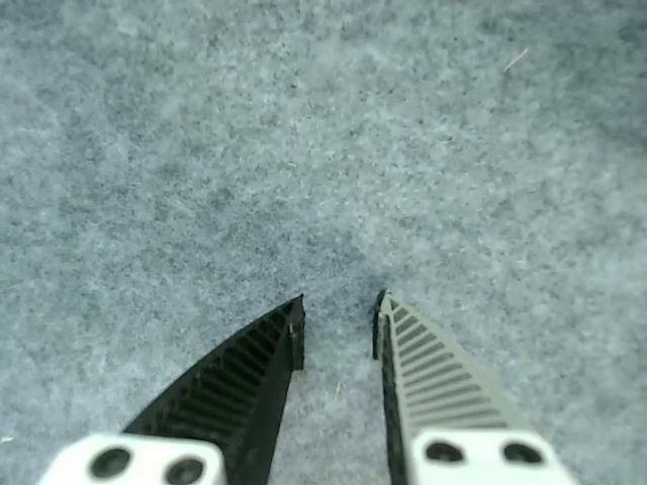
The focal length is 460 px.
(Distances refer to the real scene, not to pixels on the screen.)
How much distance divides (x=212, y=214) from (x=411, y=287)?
0.188 feet

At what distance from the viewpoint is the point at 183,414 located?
0.274 feet

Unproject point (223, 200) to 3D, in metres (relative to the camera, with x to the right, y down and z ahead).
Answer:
(-0.027, -0.011, 0.123)

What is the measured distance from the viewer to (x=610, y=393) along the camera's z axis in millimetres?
121

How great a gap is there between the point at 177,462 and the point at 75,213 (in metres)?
0.084

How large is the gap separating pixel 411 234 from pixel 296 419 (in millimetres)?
61

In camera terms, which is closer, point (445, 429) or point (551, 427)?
point (445, 429)

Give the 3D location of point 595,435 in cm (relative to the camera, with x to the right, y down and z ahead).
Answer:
(7.3, 5.2, 12.2)

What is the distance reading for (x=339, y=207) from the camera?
0.121 metres

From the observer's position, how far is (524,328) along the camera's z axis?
0.121 metres

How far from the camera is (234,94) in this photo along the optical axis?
0.120m

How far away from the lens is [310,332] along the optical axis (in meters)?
0.125

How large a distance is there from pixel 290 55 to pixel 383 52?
2.4 centimetres

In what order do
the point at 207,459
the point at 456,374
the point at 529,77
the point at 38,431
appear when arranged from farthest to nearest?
the point at 38,431
the point at 529,77
the point at 456,374
the point at 207,459

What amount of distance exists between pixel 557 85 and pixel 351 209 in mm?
60

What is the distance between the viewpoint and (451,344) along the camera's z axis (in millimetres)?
100

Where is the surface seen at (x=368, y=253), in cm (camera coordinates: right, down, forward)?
(1.2, 0.3, 12.2)

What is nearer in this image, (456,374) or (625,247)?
(456,374)

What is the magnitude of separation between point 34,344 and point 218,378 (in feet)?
0.235

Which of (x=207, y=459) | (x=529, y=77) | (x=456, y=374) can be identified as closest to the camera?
(x=207, y=459)

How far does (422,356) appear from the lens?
98 mm

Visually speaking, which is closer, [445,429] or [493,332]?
[445,429]

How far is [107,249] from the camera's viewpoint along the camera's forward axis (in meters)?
0.127
